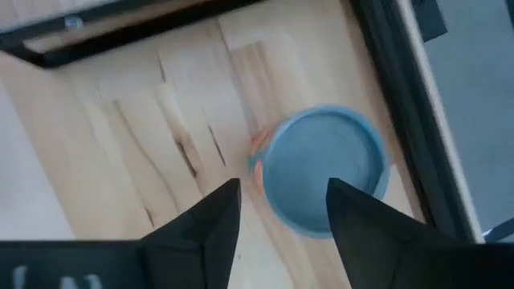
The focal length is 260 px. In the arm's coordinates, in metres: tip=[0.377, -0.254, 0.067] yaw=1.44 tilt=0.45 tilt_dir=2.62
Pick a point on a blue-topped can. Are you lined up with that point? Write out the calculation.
Blue-topped can: at (323, 169)
Going straight down, the gripper lands at: (270, 184)
Gap right in the image ~ 0.029 m
Gap up in the image ~ 0.007 m
Image right, in the arm's axes = (cos(yaw), sin(yaw)) = (cos(1.44), sin(1.44)) = (0.130, 0.991)
Image up, in the arm's axes = (-sin(yaw), cos(yaw)) = (-0.991, 0.130)
Move = gap right * image right + gap up * image up = 0.029 * (0.130, 0.991) + 0.007 * (-0.991, 0.130) = (-0.003, 0.030) m
New position = tip + move = (0.377, -0.254) + (-0.003, 0.030) = (0.374, -0.224) m
Length of the move = sqrt((-0.003)**2 + 0.030**2) = 0.030 m
Lined up (within 0.02 m)? 0.030 >= 0.02, so no
